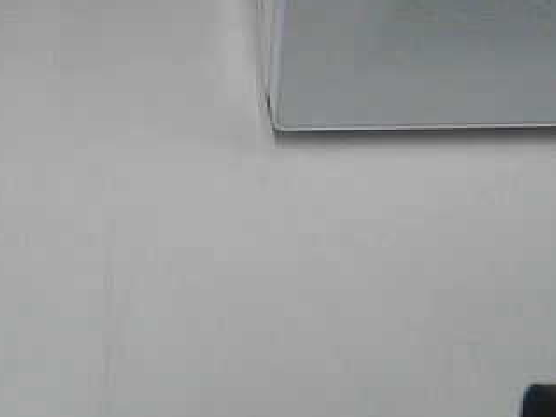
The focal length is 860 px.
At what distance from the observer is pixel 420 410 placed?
394 mm

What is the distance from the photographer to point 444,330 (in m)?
0.43

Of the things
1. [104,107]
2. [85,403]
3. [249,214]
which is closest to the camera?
[85,403]

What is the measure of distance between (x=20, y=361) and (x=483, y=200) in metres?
0.26

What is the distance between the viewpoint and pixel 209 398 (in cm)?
39.2

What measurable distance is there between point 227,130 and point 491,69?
0.15 meters

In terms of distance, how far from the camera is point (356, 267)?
0.46 metres

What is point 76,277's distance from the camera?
440 mm

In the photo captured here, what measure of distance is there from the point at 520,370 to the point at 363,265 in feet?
0.30

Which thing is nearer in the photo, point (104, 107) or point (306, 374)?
point (306, 374)

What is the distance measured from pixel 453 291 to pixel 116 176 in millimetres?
198

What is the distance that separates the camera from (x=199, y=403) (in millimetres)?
390

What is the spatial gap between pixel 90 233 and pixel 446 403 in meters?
0.20

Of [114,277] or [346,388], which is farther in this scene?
[114,277]

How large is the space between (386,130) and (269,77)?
3.06 inches

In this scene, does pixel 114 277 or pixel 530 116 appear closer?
pixel 114 277

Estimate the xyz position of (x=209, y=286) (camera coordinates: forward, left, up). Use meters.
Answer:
(0.441, 0.035, -0.040)

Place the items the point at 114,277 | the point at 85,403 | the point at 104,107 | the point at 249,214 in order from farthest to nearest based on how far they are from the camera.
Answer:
the point at 104,107, the point at 249,214, the point at 114,277, the point at 85,403

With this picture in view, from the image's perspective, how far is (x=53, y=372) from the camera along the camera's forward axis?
398 mm

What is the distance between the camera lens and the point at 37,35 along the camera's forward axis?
0.60 m

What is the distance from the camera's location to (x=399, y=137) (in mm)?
528

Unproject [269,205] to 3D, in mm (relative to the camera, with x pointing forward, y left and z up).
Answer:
(485, 5, 1)

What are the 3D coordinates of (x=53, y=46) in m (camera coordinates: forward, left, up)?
(0.591, 0.155, 0.112)
